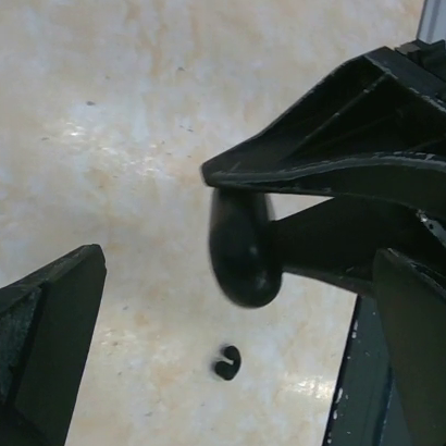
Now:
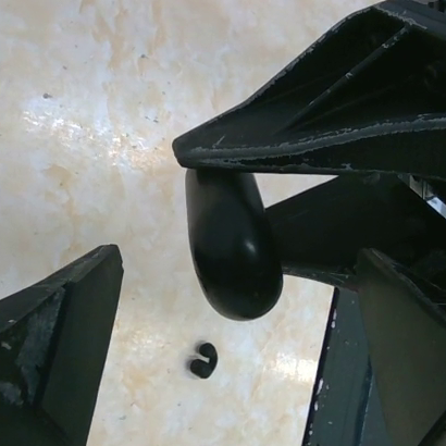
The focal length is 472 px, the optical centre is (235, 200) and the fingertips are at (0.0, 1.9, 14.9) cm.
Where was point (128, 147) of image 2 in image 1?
[164, 154]
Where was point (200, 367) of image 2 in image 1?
[224, 369]
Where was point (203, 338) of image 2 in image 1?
[228, 341]
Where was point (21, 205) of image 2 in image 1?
[62, 204]
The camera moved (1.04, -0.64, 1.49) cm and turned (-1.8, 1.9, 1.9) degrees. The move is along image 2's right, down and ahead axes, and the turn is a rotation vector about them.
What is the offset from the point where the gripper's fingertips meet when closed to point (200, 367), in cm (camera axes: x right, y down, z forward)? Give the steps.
Same point in image 1: (224, 369)
Lens distortion: small
With the camera's turn undone = (224, 369) rotated by (1.8, -1.9, -1.9) degrees = (214, 353)
Shift in x = 214 − 200 = 14 px
Pixels from centre = 214 − 235 = -21 px
Depth = (focal length × move right − pixels from centre × move ahead) / shift = (472 × 1.04 − (-21) × 1.49) / 14 = (490.88 − (-31.29)) / 14 = 522.17 / 14 = 37.3 cm
Right of the camera = (x − centre x) × depth / focal length = (200 − 235) × 37.3 / 472 = -2.8 cm
Down from the camera = (y − centre y) × depth / focal length = (367 − 200) × 37.3 / 472 = 13.2 cm
Offset = (right, down, depth) − fingertips = (-2.8, 13.2, 37.3) − (0.0, 1.9, 14.9) = (-2.8, 11.3, 22.4) cm
Is that point where the fingertips would close? no
